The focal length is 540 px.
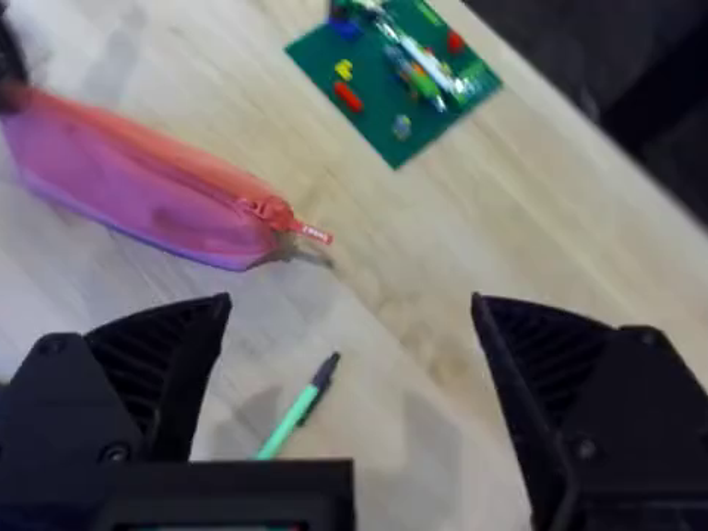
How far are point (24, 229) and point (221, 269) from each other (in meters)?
0.159

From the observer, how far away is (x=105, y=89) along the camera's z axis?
477 mm

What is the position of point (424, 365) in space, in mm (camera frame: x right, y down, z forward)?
(59, 84, 458)

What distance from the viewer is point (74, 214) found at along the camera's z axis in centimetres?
43.9

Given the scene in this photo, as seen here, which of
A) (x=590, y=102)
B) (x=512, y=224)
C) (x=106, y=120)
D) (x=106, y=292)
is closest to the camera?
(x=106, y=120)

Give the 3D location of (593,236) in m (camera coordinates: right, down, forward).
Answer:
(0.232, -0.028, 0.525)

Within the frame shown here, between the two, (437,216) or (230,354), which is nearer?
(230,354)

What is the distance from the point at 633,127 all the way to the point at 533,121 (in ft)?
3.681

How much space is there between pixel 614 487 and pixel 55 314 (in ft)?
1.376

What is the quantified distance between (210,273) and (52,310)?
0.398ft

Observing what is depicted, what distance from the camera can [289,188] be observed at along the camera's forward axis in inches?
18.94

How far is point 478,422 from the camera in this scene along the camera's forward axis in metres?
0.454

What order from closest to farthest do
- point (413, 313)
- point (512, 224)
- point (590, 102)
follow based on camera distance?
point (413, 313), point (512, 224), point (590, 102)

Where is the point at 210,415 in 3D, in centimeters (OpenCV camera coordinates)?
(-11.0, 11.5, 41.5)

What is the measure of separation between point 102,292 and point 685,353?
1.701ft

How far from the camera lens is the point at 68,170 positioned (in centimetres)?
39.5

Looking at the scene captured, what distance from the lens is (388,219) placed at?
491mm

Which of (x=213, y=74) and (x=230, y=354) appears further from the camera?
(x=213, y=74)

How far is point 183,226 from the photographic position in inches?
15.82

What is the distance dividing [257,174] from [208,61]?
0.125m

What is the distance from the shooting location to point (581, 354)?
0.460ft

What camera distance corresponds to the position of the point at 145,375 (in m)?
0.137

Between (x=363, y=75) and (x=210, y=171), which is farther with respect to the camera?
(x=363, y=75)
